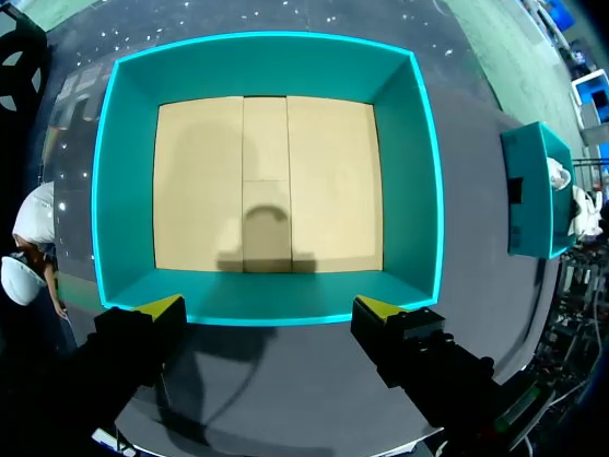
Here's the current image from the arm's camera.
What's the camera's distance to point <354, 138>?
0.332 meters
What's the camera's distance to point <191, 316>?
0.184 meters
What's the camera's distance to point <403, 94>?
0.240 meters
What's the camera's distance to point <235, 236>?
0.316 meters
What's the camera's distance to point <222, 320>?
0.189 meters
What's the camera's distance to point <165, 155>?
0.293 meters
